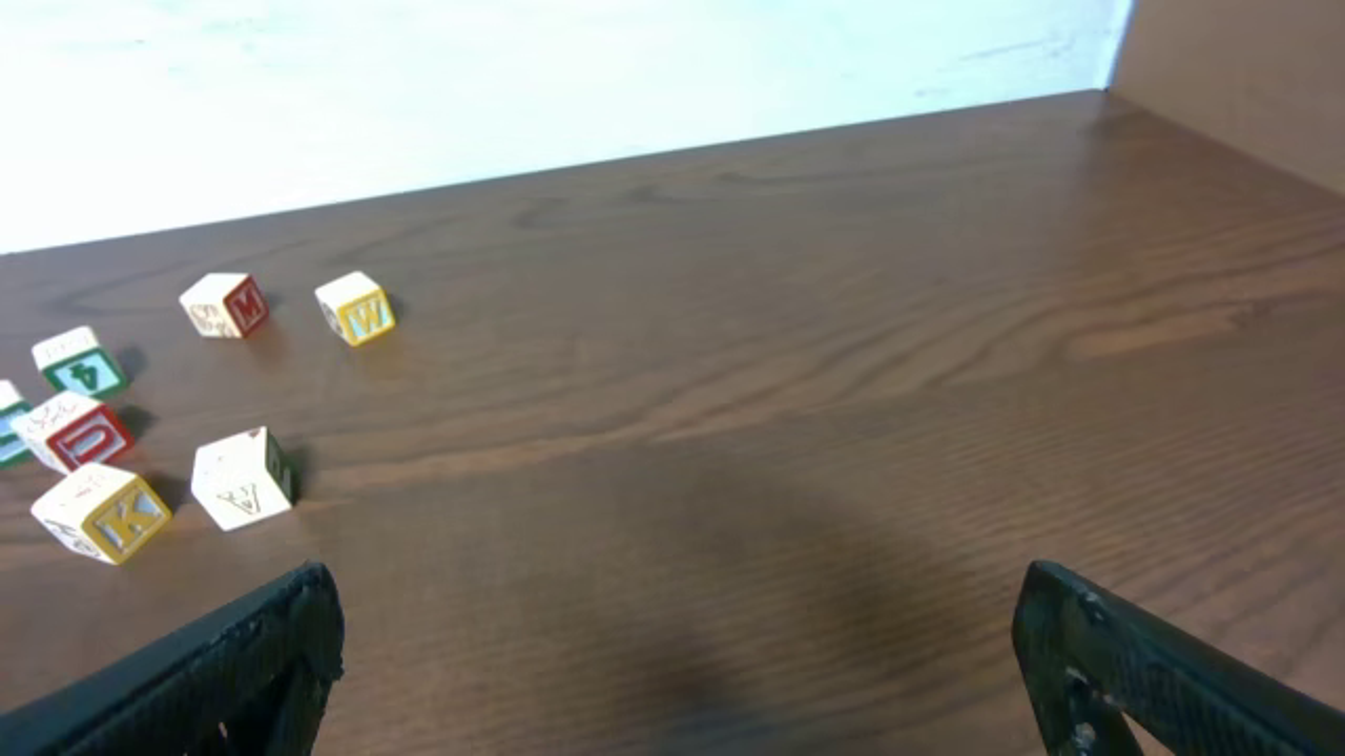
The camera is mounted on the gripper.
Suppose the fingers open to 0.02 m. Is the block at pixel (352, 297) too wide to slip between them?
yep
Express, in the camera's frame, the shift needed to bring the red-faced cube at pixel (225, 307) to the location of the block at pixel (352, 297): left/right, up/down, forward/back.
0.085 m to the right, 0.005 m up and 0.013 m back
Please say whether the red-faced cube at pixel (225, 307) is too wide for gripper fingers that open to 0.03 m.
yep
